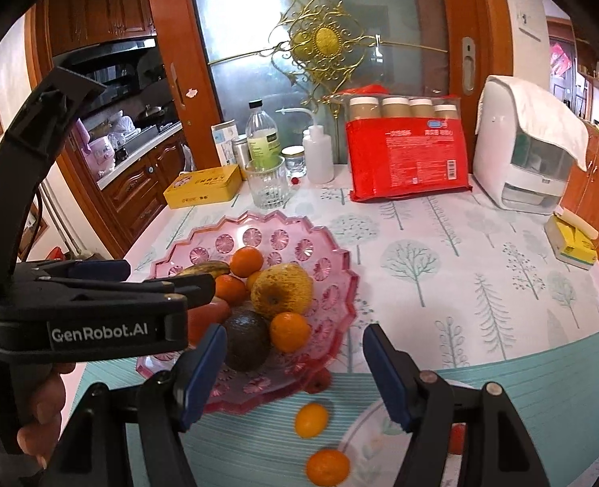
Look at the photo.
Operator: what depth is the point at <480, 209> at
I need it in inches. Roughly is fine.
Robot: 17
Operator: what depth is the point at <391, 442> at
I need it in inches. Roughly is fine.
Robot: 7
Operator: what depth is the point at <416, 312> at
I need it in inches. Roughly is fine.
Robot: 11
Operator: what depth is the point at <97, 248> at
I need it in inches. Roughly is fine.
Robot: 41
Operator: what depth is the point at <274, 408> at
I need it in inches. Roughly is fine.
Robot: 9
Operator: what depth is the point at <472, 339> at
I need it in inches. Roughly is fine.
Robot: 9
